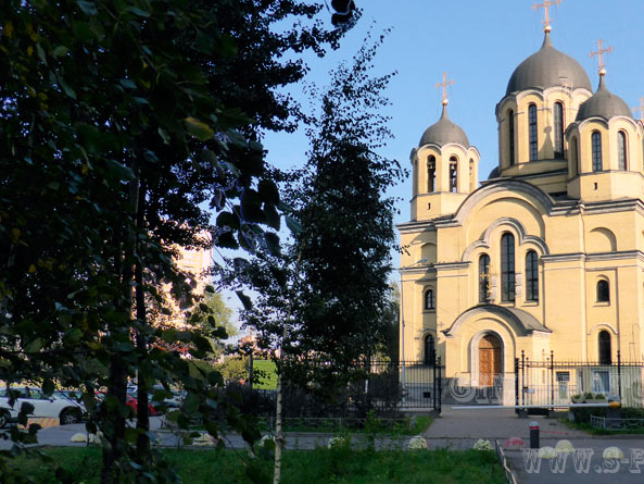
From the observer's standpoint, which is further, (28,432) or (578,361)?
(578,361)

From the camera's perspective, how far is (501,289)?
1546 inches

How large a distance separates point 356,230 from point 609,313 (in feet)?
94.5

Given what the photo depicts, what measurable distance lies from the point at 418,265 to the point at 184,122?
40948 millimetres

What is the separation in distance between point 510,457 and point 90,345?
14.2 m

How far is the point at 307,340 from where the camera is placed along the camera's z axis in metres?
12.0

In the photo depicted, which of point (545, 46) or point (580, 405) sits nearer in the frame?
point (580, 405)

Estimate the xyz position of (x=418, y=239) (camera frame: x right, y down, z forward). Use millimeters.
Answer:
(5671, -130, 42977)

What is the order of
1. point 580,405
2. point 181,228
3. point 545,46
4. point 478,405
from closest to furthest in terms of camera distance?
point 181,228, point 580,405, point 478,405, point 545,46

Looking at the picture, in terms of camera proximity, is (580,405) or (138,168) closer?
(138,168)

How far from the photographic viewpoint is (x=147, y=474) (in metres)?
2.32

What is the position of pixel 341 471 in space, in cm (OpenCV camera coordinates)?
(35, 405, 1306)

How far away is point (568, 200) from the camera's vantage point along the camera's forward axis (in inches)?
1509

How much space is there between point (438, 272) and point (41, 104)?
38.8m

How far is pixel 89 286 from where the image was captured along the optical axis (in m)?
2.78

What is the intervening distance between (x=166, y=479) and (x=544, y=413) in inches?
1054

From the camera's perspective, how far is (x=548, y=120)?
4211 cm

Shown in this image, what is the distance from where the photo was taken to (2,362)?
2828 millimetres

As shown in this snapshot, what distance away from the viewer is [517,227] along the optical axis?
39044mm

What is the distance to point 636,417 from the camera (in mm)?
21287

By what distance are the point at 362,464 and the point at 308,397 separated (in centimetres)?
977

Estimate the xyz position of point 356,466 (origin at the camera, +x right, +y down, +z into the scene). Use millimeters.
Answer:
(631, 4036, 13320)

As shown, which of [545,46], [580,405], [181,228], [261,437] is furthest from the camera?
[545,46]
